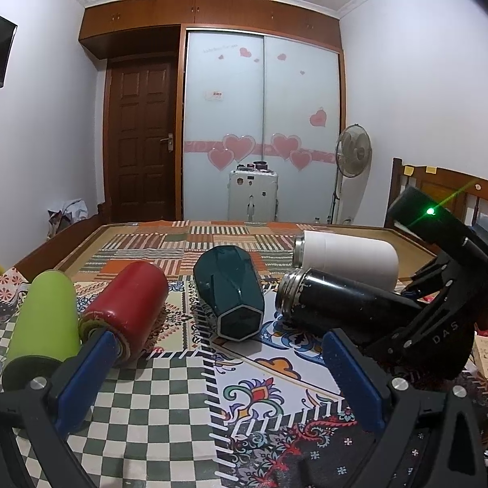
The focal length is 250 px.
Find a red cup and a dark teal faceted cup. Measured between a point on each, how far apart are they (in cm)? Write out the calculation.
Red cup: at (131, 303), depth ≈ 19.9 cm
Dark teal faceted cup: at (231, 295), depth ≈ 21.5 cm
Gap across the image ≈ 8.5 cm
Depth gap = 21.5 - 19.9 = 1.6 cm
Distance = √(gap across the image² + depth gap²) = √(8.5² + 1.6²) = 8.6 cm
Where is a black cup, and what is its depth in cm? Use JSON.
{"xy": [340, 303], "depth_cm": 20.5}
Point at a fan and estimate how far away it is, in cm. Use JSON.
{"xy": [352, 153], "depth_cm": 152.4}
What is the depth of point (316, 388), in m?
0.168
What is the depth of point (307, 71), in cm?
167.5
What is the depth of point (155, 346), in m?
0.222
